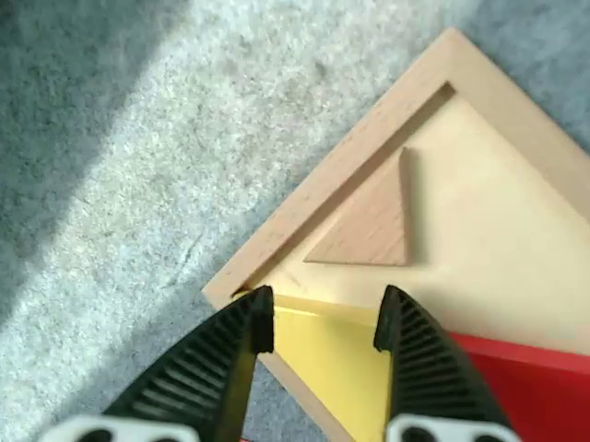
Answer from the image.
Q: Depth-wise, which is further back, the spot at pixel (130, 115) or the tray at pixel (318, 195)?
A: The spot at pixel (130, 115).
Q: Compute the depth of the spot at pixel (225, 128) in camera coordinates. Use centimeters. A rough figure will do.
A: Around 15 centimeters.
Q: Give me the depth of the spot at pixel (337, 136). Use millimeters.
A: Around 131 millimeters.
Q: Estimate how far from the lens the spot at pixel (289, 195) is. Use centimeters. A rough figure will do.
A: Around 13 centimeters.
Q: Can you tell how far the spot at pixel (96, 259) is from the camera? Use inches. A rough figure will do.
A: Around 8 inches.
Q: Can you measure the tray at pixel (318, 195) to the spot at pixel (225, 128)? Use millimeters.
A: Around 45 millimeters.
